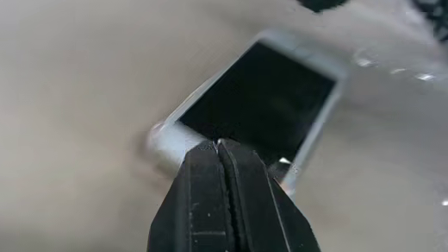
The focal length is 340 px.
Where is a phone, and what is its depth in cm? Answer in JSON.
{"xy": [301, 80], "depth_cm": 19.0}
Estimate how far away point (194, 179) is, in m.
0.071
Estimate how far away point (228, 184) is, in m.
0.070
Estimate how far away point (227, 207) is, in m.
0.065
